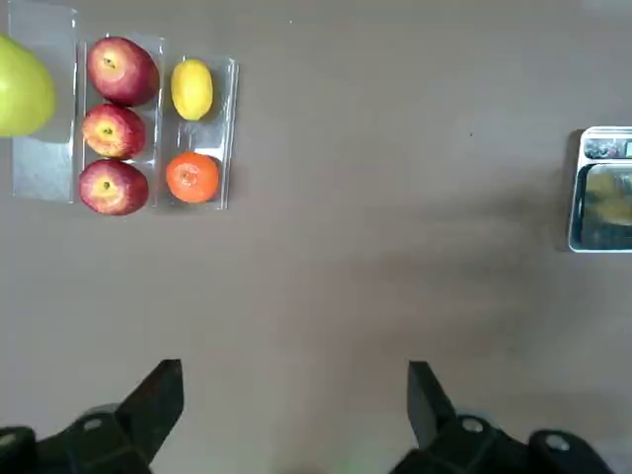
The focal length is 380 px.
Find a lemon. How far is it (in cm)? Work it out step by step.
Pixel: (191, 89)
Edges: (189, 60), (195, 120)
Apparent size = √((195 − 189)² + (120 − 60)²) = 60 px
Physical size ≈ 8.2 cm
Distance = focal length × physical size / apparent size = 380 × 8.2 / 60 = 51.9 cm
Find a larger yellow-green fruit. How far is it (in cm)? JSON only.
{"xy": [23, 87], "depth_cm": 40.6}
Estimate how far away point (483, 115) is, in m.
0.616
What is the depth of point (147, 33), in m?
0.591
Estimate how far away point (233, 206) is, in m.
0.637
